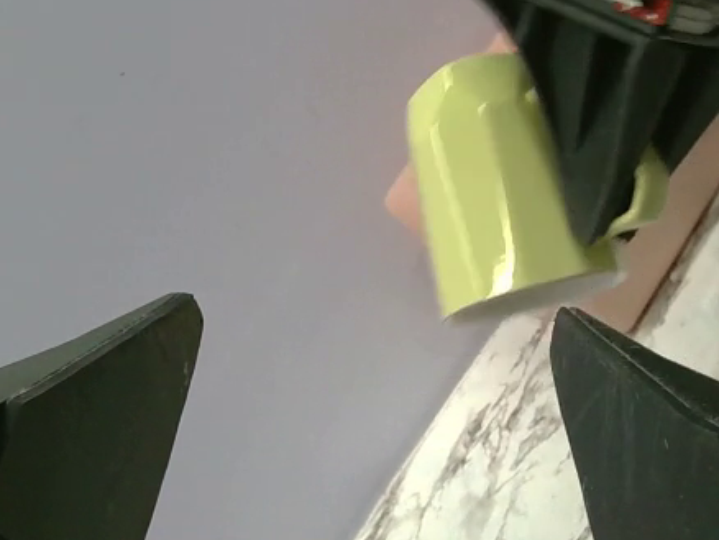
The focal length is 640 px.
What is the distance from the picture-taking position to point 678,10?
19.2 cm

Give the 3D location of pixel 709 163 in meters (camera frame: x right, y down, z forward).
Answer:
(0.314, -0.096, 0.558)

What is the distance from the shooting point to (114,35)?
2.067 ft

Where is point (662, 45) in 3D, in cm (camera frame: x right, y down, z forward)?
(9.7, -7.2, 19.8)

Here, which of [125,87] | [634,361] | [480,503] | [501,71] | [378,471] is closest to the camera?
[634,361]

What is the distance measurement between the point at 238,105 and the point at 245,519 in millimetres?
449

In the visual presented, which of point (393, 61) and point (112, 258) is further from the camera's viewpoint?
point (393, 61)

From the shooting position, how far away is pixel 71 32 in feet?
2.034

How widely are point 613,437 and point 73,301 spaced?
62.8cm

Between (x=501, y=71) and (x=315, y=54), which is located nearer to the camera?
(x=501, y=71)

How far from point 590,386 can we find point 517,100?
0.170 metres

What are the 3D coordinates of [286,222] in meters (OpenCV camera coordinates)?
(-0.078, -0.052, 0.695)

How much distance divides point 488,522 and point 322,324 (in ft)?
0.882

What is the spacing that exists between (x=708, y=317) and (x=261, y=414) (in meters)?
0.455

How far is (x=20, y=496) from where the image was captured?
8.7 centimetres

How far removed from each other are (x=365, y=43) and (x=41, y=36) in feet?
1.053

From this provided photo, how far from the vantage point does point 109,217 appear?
65.0cm

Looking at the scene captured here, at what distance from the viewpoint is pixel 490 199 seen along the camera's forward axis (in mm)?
258

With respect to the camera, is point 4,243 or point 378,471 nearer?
point 4,243

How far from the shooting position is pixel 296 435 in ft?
2.382

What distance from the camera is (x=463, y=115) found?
27.0cm

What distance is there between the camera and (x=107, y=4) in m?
0.625

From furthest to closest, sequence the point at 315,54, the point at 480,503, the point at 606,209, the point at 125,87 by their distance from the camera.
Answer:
the point at 315,54 > the point at 125,87 > the point at 480,503 > the point at 606,209
